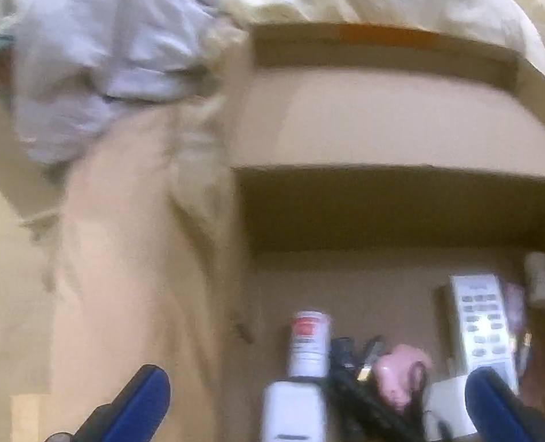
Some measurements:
Q: checking depth order, the spot at (x=343, y=350) or the spot at (x=79, y=102) nearer the camera?
A: the spot at (x=343, y=350)
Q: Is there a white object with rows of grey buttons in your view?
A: Yes, there is.
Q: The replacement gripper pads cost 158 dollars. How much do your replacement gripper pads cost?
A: 158 dollars
Q: The red-labelled white bottle located at (x=309, y=342) and the spot at (x=149, y=328): which one is nearer to the camera?
A: the red-labelled white bottle located at (x=309, y=342)
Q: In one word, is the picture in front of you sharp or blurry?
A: Blurry
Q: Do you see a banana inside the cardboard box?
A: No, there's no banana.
